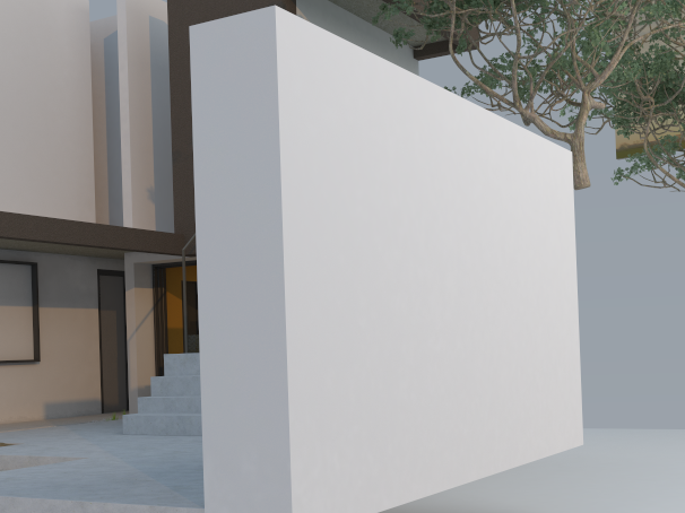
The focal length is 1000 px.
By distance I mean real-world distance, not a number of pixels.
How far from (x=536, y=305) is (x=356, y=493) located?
2829 millimetres

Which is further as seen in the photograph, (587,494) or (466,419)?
(587,494)

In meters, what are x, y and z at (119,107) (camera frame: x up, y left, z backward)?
(2.16, 3.27, -14.86)

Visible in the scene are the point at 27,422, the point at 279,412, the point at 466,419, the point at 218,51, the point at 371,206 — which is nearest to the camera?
the point at 279,412

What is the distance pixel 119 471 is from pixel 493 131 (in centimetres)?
326

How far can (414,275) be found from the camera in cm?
550

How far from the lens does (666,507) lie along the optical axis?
27.8ft

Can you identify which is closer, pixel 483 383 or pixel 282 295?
pixel 282 295

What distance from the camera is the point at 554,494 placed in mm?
9481

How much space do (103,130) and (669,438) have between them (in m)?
9.49

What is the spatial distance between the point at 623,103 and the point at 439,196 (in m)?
11.2

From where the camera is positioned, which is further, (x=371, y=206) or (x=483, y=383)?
(x=483, y=383)

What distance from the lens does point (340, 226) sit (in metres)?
4.85

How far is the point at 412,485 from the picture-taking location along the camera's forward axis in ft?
17.3

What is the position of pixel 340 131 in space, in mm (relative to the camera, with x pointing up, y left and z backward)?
(605, 7, -4920)

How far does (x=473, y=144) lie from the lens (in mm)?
6346

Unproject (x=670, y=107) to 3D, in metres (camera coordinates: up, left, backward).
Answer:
(2.38, -5.28, -16.20)

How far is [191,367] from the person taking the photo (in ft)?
31.3

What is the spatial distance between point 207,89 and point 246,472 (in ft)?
5.79

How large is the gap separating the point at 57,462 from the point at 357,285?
3478 mm

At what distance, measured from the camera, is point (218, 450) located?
4.52 m

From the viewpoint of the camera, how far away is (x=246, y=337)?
14.7 ft

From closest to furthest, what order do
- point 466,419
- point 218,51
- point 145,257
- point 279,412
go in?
point 279,412 < point 218,51 < point 466,419 < point 145,257
